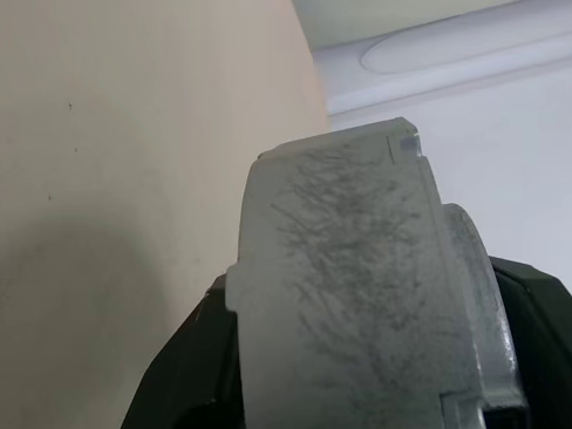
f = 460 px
Q: Identify the one closer to the camera: pixel (144, 238) or pixel (352, 286). Use a full sentence.
A: Of pixel (144, 238) and pixel (352, 286), the shallower in depth is pixel (352, 286).
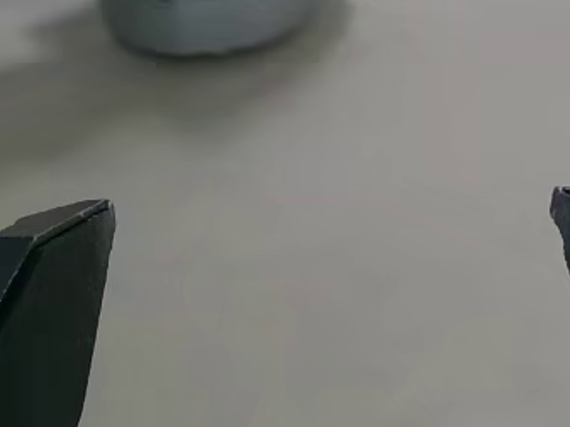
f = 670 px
Q: Identify the one closer to the camera: pixel (246, 83) or pixel (68, 409). Use a full sentence.
A: Of pixel (246, 83) and pixel (68, 409), the shallower in depth is pixel (68, 409).
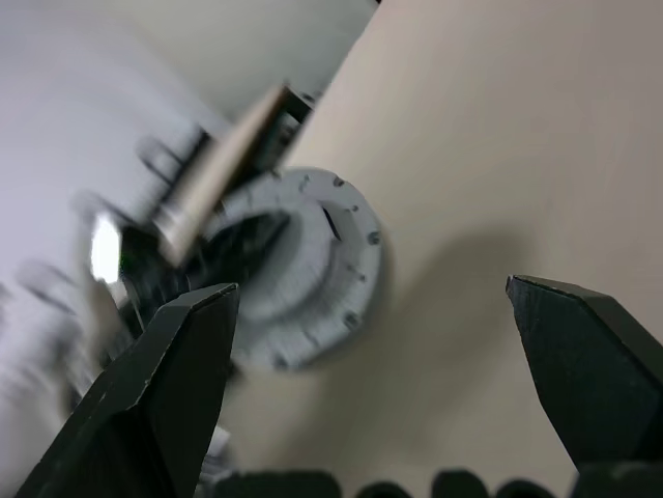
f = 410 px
Q: Identify the one closer to the camera: pixel (190, 327) or pixel (463, 329). Use a full sentence.
A: Of pixel (190, 327) and pixel (463, 329), the shallower in depth is pixel (190, 327).
